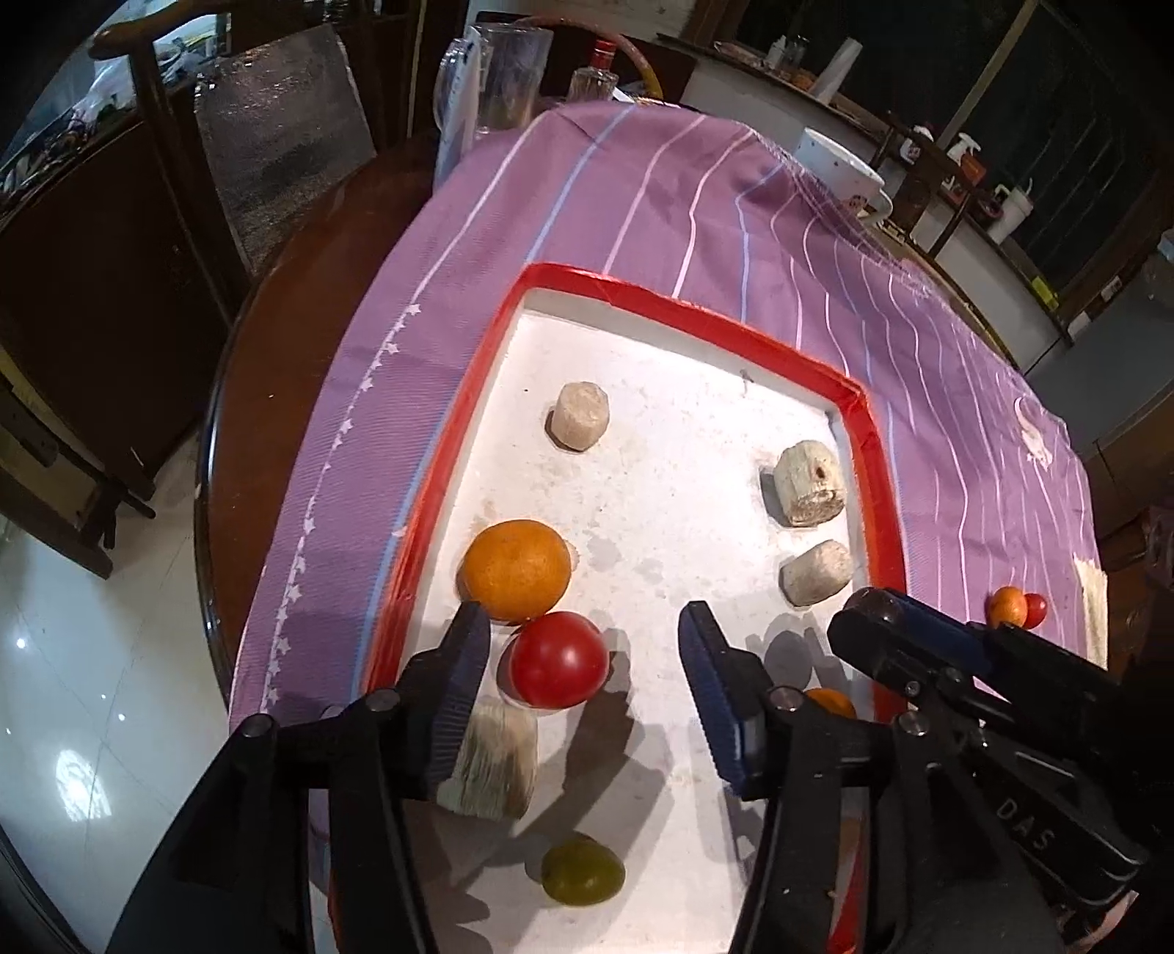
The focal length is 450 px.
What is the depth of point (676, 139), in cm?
26.1
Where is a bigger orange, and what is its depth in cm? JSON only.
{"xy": [517, 569], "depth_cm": 13.4}
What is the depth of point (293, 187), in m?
0.355
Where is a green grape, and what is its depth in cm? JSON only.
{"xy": [583, 871], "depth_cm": 10.1}
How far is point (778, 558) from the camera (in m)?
0.191
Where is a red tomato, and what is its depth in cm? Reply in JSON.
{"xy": [557, 661], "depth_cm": 12.5}
